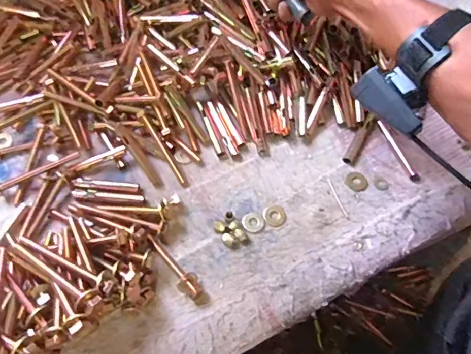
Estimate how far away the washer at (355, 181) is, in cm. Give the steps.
Edges: (344, 181), (368, 181)
Real size ≈ 2.8 cm
Apparent size = 368 − 344 = 24 px
Focal length ≈ 400 px
Distance from the camera = focal length × real size / apparent size = 400 × 2.8 / 24 = 46.7 cm
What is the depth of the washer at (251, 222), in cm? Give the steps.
Edges: (241, 222), (265, 222)
Real size ≈ 2.7 cm
Apparent size = 265 − 241 = 24 px
Distance from the camera = focal length × real size / apparent size = 400 × 2.7 / 24 = 45.0 cm
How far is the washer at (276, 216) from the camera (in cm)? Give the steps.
Edges: (262, 216), (286, 216)
Real size ≈ 2.8 cm
Apparent size = 286 − 262 = 24 px
Distance from the camera = focal length × real size / apparent size = 400 × 2.8 / 24 = 46.7 cm
